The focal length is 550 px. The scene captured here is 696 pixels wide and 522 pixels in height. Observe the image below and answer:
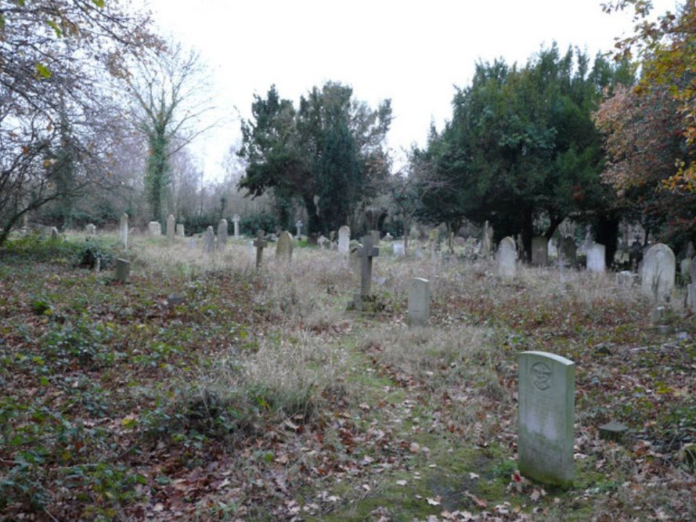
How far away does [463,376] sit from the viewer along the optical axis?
732 centimetres

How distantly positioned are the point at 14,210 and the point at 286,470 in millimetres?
15327

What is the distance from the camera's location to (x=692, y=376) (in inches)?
269

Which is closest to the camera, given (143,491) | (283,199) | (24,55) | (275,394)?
(143,491)

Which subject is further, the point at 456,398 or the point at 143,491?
the point at 456,398

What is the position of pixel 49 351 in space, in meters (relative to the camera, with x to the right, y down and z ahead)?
(-3.79, 1.14, 6.94)

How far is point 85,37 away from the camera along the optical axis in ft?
28.0

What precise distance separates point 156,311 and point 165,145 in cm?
2818

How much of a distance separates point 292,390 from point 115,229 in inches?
1356

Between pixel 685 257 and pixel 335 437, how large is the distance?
72.8 feet

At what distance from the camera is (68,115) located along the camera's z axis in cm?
1121

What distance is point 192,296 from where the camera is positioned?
35.9ft

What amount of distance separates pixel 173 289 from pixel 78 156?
4.24 meters

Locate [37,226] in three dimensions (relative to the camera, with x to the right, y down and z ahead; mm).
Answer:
(-11751, -1304, 20663)

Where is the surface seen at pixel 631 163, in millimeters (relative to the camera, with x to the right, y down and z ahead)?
(7940, -2743, 15326)

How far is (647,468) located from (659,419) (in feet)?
3.35

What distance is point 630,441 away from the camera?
5182 mm

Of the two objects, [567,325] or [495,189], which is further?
[495,189]

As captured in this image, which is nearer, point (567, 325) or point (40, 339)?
point (40, 339)

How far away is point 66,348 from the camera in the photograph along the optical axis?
280 inches

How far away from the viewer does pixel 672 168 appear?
49.2ft

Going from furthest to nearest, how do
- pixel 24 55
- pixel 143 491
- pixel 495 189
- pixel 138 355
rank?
pixel 495 189
pixel 24 55
pixel 138 355
pixel 143 491

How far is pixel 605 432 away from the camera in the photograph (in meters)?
5.36
